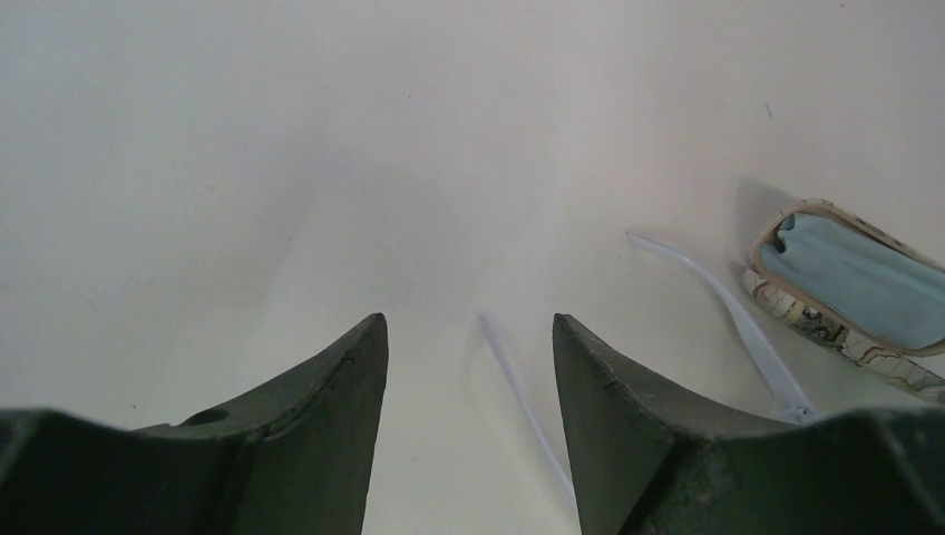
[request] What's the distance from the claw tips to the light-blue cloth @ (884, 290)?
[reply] 31.1 cm
